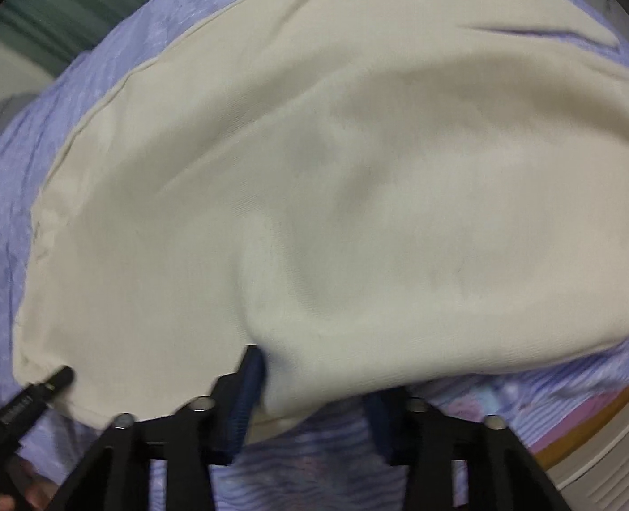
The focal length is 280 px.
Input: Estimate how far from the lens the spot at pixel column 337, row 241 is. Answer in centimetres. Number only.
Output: 11.3
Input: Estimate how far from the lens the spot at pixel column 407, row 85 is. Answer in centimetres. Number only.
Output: 11.8
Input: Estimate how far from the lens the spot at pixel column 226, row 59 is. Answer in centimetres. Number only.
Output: 17.6
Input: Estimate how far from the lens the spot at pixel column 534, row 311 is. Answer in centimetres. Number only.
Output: 8.5
